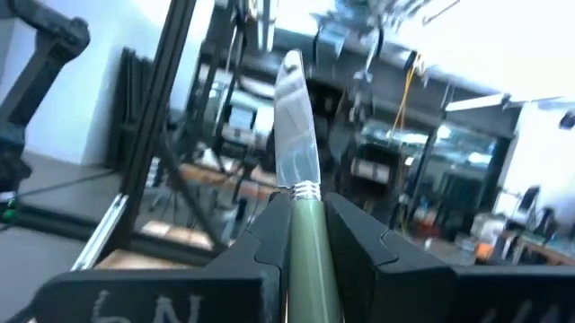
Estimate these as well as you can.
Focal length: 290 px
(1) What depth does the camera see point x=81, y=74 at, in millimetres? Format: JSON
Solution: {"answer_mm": 3425}
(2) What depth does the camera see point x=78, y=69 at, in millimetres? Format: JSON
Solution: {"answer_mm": 3425}
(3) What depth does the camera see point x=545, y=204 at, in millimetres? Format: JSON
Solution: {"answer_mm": 3508}
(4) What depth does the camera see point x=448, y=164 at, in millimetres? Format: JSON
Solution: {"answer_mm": 4417}
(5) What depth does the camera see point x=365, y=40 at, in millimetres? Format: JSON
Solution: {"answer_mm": 3781}
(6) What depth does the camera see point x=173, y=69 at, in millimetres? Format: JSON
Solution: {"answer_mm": 547}
